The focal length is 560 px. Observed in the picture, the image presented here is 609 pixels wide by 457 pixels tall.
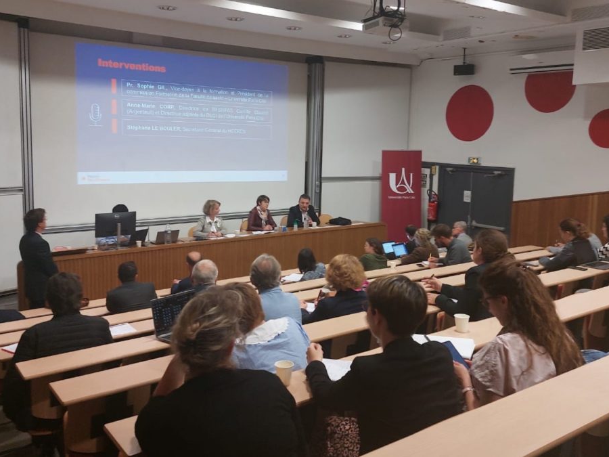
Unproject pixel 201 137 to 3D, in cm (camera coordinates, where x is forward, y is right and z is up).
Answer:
(848, -156, 138)

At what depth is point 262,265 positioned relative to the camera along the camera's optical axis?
10.9 ft

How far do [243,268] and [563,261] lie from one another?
3766mm

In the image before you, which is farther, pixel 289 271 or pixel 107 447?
pixel 289 271

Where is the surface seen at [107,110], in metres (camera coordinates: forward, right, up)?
(7.62, -2.67, 1.60)

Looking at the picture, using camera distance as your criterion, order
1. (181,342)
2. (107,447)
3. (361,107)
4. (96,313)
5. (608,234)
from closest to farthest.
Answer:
(181,342) → (107,447) → (96,313) → (608,234) → (361,107)

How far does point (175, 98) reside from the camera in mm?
8134

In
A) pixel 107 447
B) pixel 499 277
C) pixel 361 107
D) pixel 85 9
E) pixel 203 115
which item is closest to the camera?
pixel 499 277

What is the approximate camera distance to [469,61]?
9796 mm

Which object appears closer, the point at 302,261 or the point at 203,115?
the point at 302,261

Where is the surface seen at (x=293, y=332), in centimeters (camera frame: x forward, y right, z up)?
(252, -5, -47)

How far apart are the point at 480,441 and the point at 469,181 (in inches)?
342

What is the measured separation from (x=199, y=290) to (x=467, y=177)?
7384 mm

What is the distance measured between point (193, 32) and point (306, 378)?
21.9 ft

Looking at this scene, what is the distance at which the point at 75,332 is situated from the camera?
305cm

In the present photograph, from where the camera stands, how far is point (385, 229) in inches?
340

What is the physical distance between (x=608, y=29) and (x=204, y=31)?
5397 mm

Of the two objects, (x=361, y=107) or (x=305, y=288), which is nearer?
(x=305, y=288)

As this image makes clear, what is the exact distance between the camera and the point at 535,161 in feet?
29.3

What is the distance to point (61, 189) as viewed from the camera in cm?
733

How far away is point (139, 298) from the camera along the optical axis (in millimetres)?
4230

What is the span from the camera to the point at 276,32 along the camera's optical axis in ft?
26.6

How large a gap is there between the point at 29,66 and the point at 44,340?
5082 millimetres
